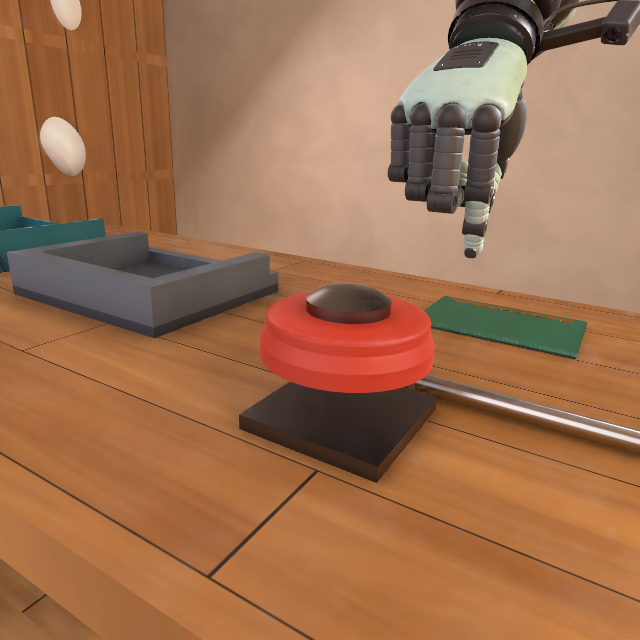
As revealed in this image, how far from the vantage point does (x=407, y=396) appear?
0.396 metres

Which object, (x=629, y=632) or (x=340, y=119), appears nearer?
(x=629, y=632)

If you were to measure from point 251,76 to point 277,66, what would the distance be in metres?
0.236

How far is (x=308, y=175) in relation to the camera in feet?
11.752

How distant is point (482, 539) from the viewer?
10.65 inches

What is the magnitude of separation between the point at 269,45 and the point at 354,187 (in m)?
1.151

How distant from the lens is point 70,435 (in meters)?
0.350

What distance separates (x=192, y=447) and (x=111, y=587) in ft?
0.358

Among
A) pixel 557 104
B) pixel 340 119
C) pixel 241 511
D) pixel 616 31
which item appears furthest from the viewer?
pixel 340 119

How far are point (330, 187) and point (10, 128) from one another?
2586mm

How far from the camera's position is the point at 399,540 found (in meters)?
0.268

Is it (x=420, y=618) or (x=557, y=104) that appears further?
(x=557, y=104)

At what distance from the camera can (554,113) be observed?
2.697m

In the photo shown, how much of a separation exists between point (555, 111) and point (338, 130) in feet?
4.374

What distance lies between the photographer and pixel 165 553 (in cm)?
25.4

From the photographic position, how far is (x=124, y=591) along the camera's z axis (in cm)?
23.6

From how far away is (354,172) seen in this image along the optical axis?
3392mm

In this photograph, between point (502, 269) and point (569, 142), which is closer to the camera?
point (569, 142)

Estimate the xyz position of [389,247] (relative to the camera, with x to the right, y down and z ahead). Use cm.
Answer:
(47.1, -49.2, 340.6)

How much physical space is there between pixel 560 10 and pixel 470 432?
0.314 meters

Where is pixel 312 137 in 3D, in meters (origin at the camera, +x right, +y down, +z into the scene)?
(-0.052, -1.266, 3.485)

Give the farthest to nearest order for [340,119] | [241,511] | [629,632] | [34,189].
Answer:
[340,119] > [34,189] > [241,511] > [629,632]

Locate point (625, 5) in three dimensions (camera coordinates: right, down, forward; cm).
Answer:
(21.1, -21.8, 34.8)
